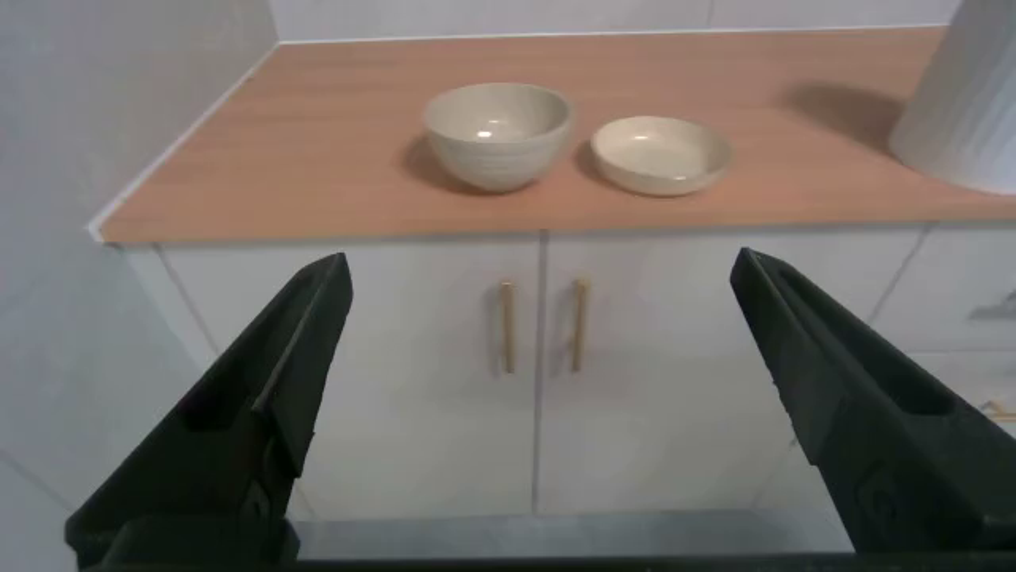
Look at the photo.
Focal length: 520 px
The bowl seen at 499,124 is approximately 4.7 in in width.
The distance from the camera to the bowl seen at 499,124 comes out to 21.8 in.
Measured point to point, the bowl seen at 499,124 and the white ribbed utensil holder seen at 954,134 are 17.7 in apart.
